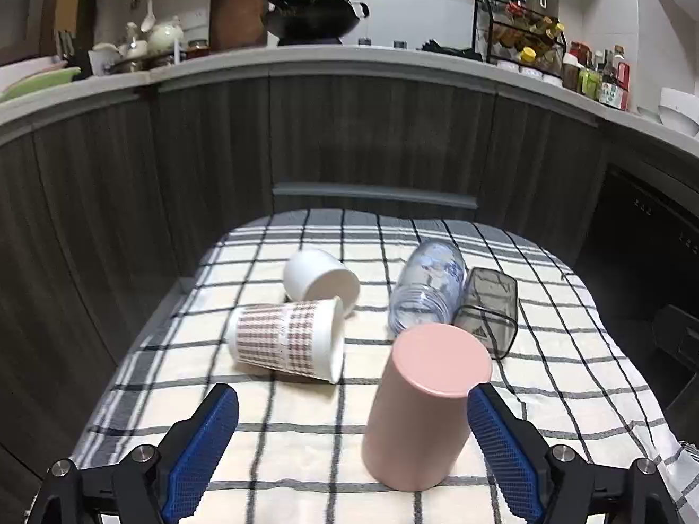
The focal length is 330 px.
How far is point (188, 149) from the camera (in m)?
0.799
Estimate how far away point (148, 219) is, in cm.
83.4
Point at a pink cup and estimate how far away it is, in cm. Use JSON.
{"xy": [416, 431], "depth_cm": 16.4}
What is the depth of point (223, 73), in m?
0.665
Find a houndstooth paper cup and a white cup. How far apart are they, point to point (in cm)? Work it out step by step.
Houndstooth paper cup: at (298, 338), depth ≈ 25.0 cm
White cup: at (313, 276), depth ≈ 30.7 cm
Offset across the image ≈ 5.2 cm
Depth offset = 30.7 - 25.0 = 5.7 cm
Straight-line distance = √(offset across the image² + depth offset²) = √(5.2² + 5.7²) = 7.7 cm
